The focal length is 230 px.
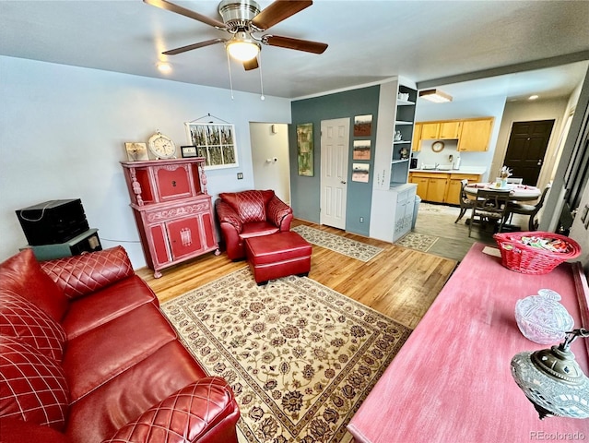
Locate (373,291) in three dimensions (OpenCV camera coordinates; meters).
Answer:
(0.89, 0.78, 2.57)

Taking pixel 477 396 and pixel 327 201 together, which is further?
pixel 327 201

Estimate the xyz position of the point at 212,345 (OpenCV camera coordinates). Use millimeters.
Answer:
(-691, 1043, 1927)

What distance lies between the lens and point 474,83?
145 inches

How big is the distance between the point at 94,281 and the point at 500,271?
280 cm

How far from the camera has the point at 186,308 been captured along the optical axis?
235 cm

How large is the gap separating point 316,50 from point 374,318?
2302 mm

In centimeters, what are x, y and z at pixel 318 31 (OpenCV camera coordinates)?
(19, -152, 184)

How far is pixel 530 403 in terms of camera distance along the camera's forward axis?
683mm

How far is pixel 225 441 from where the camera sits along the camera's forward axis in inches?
37.7

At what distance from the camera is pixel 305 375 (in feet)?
5.44

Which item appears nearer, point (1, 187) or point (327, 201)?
point (1, 187)

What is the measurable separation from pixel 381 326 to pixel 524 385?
1.54 metres

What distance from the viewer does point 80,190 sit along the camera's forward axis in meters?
2.62

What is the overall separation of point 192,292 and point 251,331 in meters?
0.98

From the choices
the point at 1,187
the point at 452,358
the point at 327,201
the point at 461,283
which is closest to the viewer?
the point at 452,358

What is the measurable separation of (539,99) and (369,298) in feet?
20.7

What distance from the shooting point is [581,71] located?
10.3 feet

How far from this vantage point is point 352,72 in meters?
2.94

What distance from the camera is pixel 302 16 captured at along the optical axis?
160 centimetres

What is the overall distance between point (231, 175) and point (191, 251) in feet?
4.74

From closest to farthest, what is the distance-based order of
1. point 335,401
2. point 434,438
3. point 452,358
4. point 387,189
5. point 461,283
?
1. point 434,438
2. point 452,358
3. point 461,283
4. point 335,401
5. point 387,189

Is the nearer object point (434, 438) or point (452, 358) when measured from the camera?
point (434, 438)
